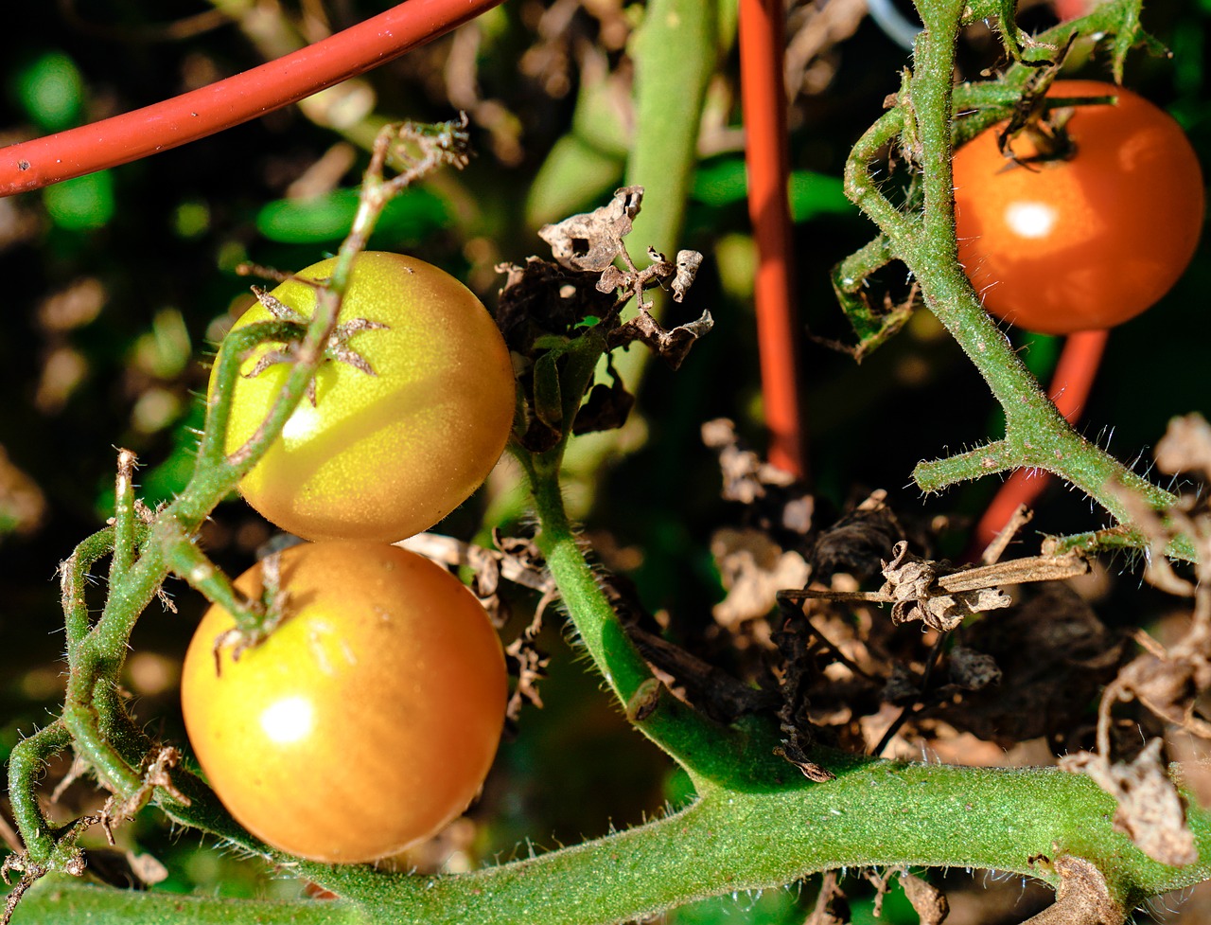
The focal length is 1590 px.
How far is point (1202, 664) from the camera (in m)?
0.146
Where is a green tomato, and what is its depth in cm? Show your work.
Pixel: (381, 411)
Opposite edges: (282, 527), (469, 290)
Apparent size = √((469 - 282)² + (527 - 290)²) = 302 px
True size ≈ 3.0 cm
Distance from the camera = focal length · true size / apparent size = 1590 · 3.0 / 302 = 15.8 cm
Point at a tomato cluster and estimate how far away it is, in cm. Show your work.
Pixel: (351, 596)
Opposite edges: (327, 859), (400, 257)
Apparent size = √((400 - 327)² + (859 - 257)²) = 606 px
True size ≈ 6.0 cm
Distance from the camera = focal length · true size / apparent size = 1590 · 6.0 / 606 = 15.7 cm
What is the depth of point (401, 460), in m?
0.159
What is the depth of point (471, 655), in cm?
15.9
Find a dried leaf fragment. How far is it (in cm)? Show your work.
Pixel: (929, 597)
Opposite edges: (883, 576), (1007, 606)
Apparent size = √((1007 - 883)² + (606 - 576)²) = 128 px
True size ≈ 1.4 cm
Distance from the camera = focal length · true size / apparent size = 1590 · 1.4 / 128 = 17.4 cm
